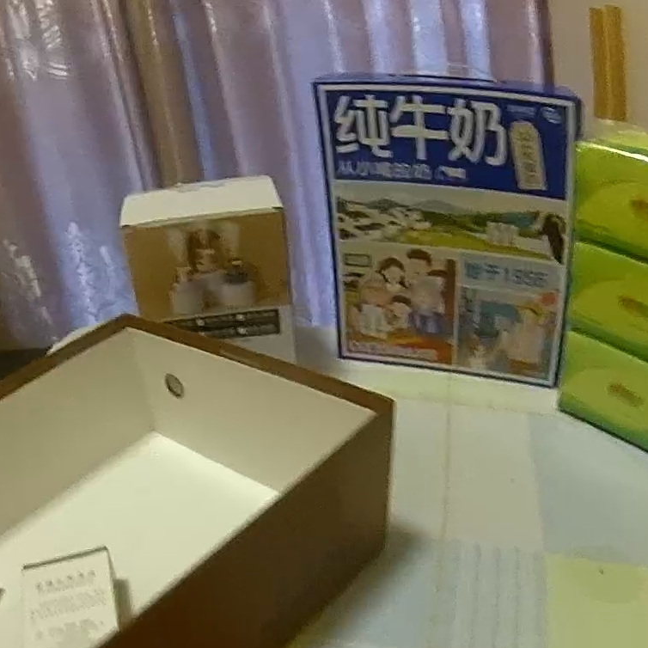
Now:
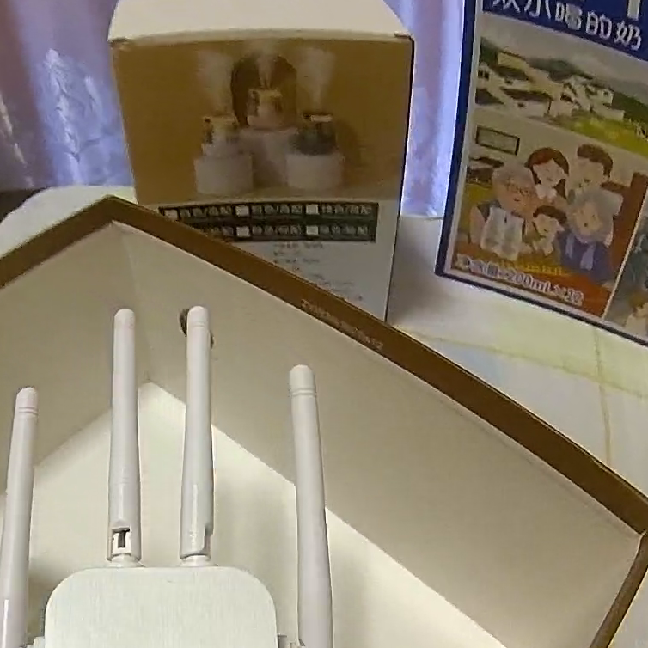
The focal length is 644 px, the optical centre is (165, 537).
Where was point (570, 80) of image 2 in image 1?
[392, 210]
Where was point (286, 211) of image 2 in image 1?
[225, 320]
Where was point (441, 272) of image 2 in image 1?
[341, 356]
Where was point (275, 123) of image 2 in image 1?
[212, 267]
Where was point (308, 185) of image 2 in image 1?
[236, 302]
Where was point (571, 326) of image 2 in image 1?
[431, 374]
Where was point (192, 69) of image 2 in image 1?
[165, 241]
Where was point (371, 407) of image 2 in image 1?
[260, 401]
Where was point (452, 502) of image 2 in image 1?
[308, 442]
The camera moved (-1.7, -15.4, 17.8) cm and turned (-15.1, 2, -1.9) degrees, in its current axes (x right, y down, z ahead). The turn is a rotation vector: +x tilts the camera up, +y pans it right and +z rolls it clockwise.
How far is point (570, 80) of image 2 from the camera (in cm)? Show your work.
Same point in image 1: (392, 210)
Lens distortion: too large to triangulate
Estimated depth ≈ 21.6 cm
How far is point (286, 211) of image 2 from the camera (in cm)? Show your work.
Same point in image 1: (225, 320)
Lens distortion: too large to triangulate
Estimated depth ≈ 28.1 cm
